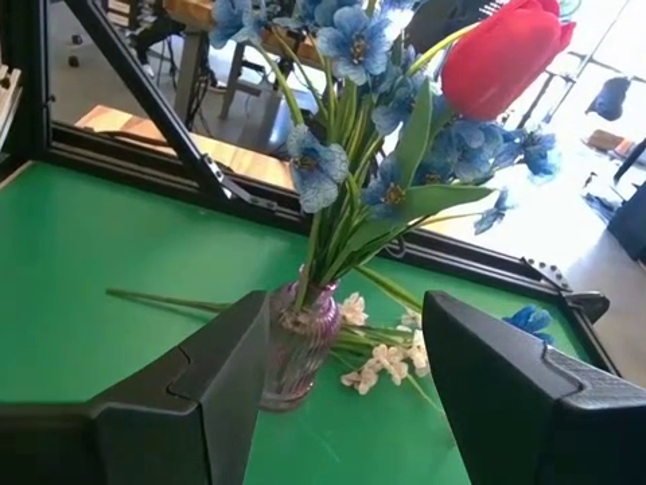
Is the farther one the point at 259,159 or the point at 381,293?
the point at 259,159

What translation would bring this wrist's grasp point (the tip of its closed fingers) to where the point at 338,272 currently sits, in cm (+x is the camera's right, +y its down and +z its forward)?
(0.1, 0.2, 17.3)

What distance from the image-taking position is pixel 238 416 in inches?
3.01

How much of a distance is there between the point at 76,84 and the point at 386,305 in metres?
2.528

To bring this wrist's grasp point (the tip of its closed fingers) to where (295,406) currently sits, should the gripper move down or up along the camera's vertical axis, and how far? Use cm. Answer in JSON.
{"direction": "down", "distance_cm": 11.8}

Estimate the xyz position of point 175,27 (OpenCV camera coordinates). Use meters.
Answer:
(-0.512, -0.746, 1.490)

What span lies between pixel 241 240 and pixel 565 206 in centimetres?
360.5

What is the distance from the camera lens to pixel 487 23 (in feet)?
0.490

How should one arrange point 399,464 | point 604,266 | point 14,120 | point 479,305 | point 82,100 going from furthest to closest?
point 604,266 > point 82,100 > point 479,305 > point 14,120 > point 399,464

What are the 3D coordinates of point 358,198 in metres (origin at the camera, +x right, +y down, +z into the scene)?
(0.018, -0.023, 0.225)

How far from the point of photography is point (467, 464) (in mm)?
85

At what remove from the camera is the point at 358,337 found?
41.4cm

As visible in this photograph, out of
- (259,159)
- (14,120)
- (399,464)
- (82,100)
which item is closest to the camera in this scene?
(399,464)

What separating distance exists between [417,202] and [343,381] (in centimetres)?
24.4

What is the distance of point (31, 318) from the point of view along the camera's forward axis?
351mm

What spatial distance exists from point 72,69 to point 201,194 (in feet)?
8.378

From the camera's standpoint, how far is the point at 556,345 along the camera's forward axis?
55.9 cm

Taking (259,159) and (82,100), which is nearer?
(259,159)

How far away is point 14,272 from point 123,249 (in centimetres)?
9.7

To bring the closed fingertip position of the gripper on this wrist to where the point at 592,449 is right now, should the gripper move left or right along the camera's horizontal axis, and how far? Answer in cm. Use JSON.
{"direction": "right", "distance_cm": 2.4}

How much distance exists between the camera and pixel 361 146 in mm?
212

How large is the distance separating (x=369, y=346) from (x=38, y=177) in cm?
41.3

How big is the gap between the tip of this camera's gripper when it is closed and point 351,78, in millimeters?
117

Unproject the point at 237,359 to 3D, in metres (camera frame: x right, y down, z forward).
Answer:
(-0.014, 0.020, 0.073)

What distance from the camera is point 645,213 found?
3065 mm

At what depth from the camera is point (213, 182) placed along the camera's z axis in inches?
20.84
